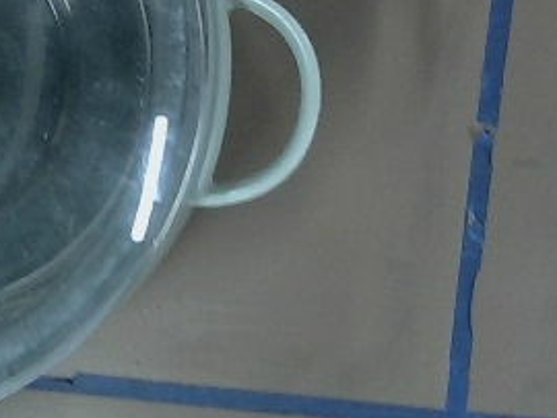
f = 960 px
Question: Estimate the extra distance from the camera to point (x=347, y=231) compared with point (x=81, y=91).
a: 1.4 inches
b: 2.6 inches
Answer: b

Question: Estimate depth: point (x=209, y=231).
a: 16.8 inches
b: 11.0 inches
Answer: a

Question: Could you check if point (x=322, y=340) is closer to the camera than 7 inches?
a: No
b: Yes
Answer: a

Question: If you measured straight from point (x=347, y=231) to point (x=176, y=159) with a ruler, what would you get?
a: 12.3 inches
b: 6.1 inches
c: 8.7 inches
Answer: b

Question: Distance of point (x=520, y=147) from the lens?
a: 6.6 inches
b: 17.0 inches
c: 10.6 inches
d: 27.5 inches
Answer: b

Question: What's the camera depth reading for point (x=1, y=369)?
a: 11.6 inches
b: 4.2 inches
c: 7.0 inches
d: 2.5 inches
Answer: a

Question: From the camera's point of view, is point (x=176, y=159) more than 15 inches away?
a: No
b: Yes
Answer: a

